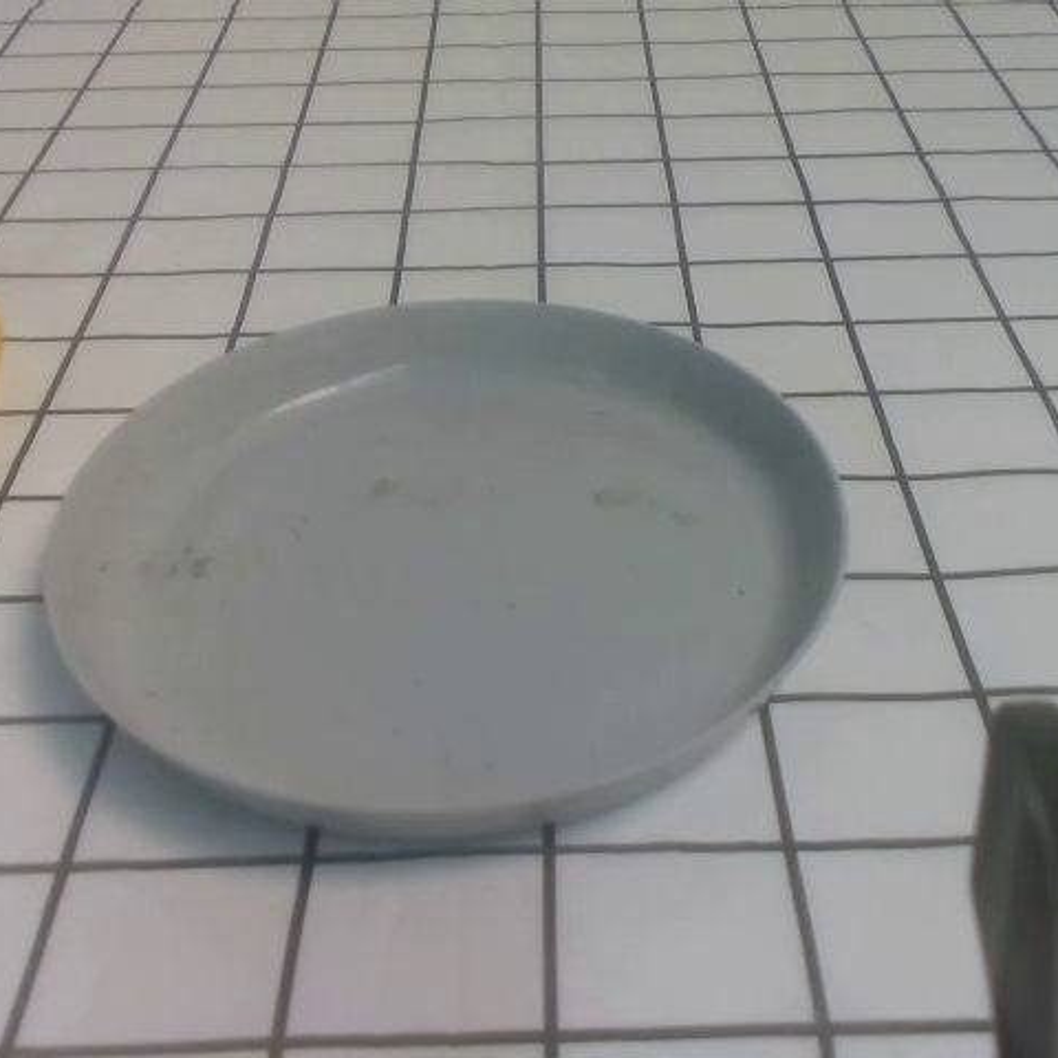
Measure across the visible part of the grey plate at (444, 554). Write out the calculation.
True size ≈ 18.7 cm
Edge pixels: (42, 570), (843, 570)
Size in pixels = 843 - 42 = 801 px
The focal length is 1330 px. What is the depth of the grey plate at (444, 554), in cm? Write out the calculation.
Distance = focal length × true size / size in pixels = 1330 × 18.7 / 801 = 31.0 cm
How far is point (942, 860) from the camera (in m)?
0.274
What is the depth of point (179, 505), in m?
0.354
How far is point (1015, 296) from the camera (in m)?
0.441
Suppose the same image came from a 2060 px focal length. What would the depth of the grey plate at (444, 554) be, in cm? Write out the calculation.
Distance = focal length × true size / size in pixels = 2060 × 18.7 / 801 = 48.1 cm
